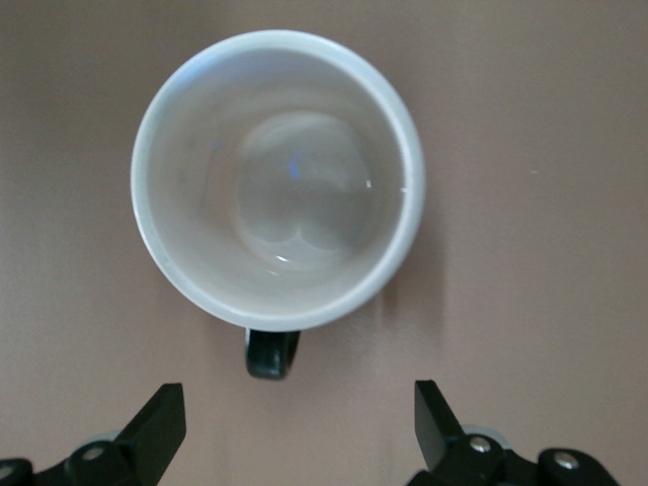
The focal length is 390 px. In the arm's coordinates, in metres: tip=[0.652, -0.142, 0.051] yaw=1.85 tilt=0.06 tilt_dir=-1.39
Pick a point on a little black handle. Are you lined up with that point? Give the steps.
Little black handle: pixel (271, 354)
Where the gripper would land: (311, 343)
Gap right in the image ≈ -0.009 m
Gap up in the image ≈ 0.019 m (as if seen from straight overhead; perspective puts the point's pixel below the landing spot)
Image right, in the arm's axes = (cos(yaw), sin(yaw)) = (cos(1.85), sin(1.85)) = (-0.276, 0.961)
Image up, in the arm's axes = (-sin(yaw), cos(yaw)) = (-0.961, -0.276)
Move = gap right × image right + gap up × image up = -0.009 × (-0.276, 0.961) + 0.019 × (-0.961, -0.276) = (-0.016, -0.014) m
Goal = tip + move = (0.652, -0.142) + (-0.016, -0.014) = (0.636, -0.156) m
Length of the move = √((-0.016)² + (-0.014)²) = 0.021 m
Lined up (within 0.02 m)? 0.021 ≥ 0.02, so no
